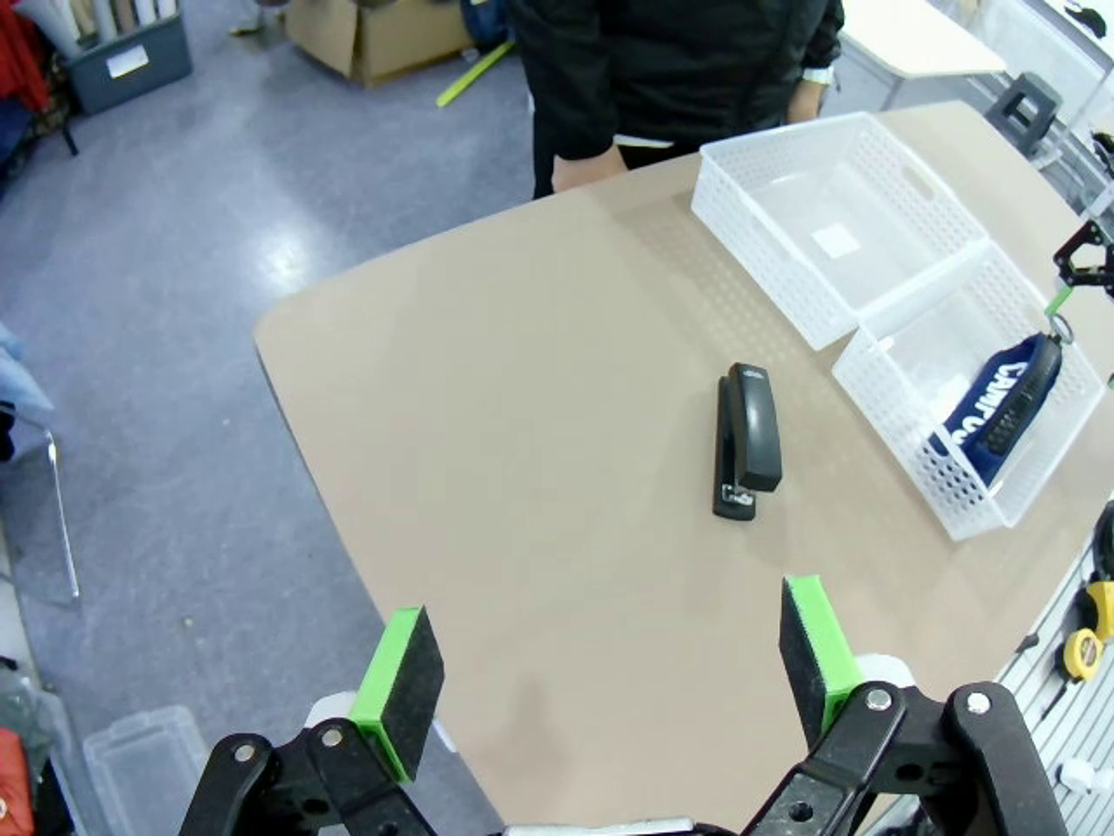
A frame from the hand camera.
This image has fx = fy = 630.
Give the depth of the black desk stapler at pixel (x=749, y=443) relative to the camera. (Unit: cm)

42.4 cm from the camera.

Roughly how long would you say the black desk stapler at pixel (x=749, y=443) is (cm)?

11.8 cm, roughly.

